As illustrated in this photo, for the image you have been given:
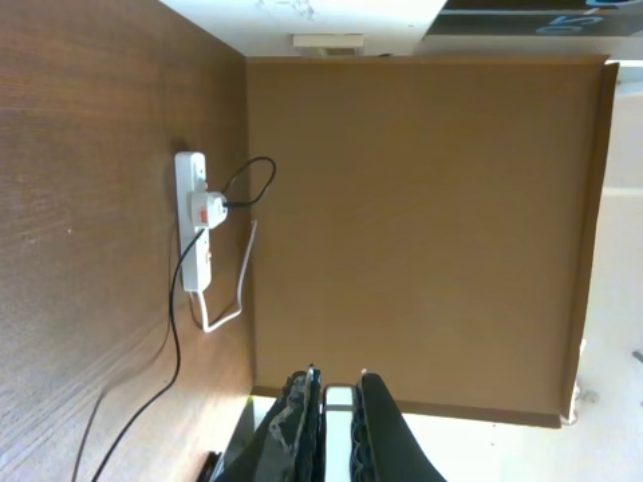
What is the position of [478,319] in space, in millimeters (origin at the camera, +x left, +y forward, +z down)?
(-375, 1015, 186)

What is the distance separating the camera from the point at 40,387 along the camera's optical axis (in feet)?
1.223

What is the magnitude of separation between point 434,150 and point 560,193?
0.293 m

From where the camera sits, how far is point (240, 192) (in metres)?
0.957

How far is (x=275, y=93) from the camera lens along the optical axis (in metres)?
0.981

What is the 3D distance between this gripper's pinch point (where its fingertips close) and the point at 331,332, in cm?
101.1

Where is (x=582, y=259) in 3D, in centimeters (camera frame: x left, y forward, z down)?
(-58.5, 94.3, 4.1)

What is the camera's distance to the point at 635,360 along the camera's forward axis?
2558 mm

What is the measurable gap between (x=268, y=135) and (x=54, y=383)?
72.6 centimetres

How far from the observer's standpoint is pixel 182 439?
674mm

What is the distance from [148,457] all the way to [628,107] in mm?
2452

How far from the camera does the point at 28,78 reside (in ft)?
1.152

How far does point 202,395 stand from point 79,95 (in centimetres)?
52.7

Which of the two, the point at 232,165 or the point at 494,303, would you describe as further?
the point at 494,303

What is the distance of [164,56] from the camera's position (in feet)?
1.898

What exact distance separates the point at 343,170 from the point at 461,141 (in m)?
0.268

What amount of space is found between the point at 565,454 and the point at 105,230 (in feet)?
10.767

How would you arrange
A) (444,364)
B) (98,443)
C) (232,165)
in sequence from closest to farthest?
(98,443) → (232,165) → (444,364)

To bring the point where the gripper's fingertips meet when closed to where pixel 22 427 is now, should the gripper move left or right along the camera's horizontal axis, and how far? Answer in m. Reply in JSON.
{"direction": "left", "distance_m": 0.241}

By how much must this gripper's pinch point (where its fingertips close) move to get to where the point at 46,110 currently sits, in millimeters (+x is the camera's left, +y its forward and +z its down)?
(233, 276, -143)

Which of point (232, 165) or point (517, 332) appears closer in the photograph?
point (232, 165)

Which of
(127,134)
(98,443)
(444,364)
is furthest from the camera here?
(444,364)

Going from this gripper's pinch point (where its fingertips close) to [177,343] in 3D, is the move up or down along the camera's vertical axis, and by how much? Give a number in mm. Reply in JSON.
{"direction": "down", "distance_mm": 109}

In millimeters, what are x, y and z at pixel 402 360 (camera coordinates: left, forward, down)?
(-202, 1070, 298)

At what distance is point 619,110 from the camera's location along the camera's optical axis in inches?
80.52

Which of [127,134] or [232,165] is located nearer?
[127,134]

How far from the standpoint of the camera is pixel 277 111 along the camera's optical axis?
3.247 ft
